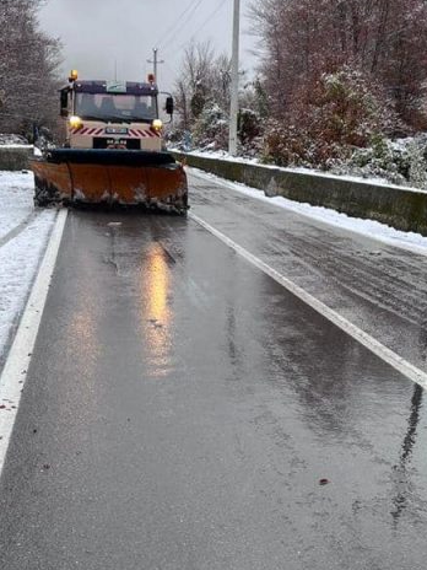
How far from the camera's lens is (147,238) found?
46.0 ft

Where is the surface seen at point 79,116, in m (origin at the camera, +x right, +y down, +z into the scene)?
(-3.17, -4.00, 19.66)

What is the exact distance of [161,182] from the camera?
17667 millimetres

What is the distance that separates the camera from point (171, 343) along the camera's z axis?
6.94m

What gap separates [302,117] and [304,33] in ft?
36.6

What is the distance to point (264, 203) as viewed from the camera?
22.9 metres

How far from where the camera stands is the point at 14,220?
1624cm

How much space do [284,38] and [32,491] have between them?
44.3 metres

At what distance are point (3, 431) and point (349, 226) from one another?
1304 centimetres

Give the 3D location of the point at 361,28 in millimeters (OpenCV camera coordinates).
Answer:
(7537, -12905, 40893)

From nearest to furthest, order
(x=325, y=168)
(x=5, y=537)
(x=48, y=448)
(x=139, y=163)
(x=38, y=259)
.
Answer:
(x=5, y=537) → (x=48, y=448) → (x=38, y=259) → (x=139, y=163) → (x=325, y=168)

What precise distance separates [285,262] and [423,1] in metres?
33.1

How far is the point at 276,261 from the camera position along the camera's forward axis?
38.8ft

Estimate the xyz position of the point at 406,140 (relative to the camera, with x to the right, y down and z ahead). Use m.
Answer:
(7.58, -5.62, 31.11)

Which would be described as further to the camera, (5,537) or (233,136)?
(233,136)

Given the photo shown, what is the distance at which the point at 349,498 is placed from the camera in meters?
3.81

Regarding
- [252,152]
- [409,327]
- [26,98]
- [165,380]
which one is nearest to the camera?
[165,380]

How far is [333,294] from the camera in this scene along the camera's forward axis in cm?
928

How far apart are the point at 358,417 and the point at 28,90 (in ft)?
124

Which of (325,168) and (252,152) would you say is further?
(252,152)

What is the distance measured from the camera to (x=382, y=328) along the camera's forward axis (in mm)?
7491

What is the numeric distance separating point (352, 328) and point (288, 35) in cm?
3967

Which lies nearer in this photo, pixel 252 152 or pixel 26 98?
pixel 26 98
